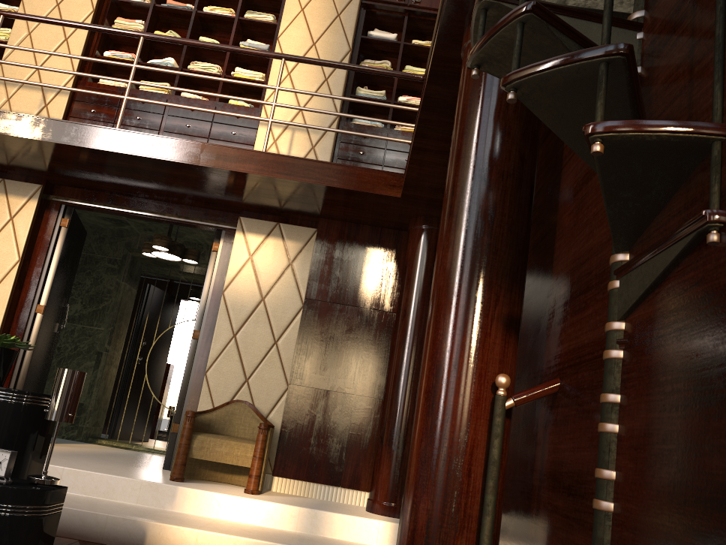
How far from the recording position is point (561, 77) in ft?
4.59

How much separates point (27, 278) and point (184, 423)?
6.08ft

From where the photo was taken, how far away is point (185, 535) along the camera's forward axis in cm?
326

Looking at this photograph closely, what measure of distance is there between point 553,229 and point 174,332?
508 cm

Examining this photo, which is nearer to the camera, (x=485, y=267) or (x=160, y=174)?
(x=485, y=267)

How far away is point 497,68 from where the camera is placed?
5.54ft

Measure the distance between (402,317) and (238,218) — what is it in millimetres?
1574

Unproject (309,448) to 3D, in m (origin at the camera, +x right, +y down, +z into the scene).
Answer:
(-0.36, 1.18, 4.45)

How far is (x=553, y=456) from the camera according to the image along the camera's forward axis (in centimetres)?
190

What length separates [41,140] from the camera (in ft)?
13.9

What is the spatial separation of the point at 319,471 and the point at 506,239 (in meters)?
2.78

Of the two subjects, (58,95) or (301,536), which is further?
(58,95)

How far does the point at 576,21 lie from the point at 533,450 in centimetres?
127

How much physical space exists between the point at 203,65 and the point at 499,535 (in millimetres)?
4516

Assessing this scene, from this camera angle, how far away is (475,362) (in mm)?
2039

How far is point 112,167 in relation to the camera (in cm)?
453

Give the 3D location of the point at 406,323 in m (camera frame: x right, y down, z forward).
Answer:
(0.28, 0.33, 4.31)

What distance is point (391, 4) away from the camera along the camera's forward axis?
5.49 m

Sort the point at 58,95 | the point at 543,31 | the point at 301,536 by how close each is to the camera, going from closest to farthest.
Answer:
the point at 543,31 → the point at 301,536 → the point at 58,95

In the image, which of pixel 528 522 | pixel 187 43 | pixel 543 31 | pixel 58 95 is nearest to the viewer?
pixel 543 31

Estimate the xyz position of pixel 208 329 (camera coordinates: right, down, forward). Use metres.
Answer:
(-1.13, 0.41, 4.86)

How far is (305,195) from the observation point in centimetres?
445

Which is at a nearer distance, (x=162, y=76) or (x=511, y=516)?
(x=511, y=516)
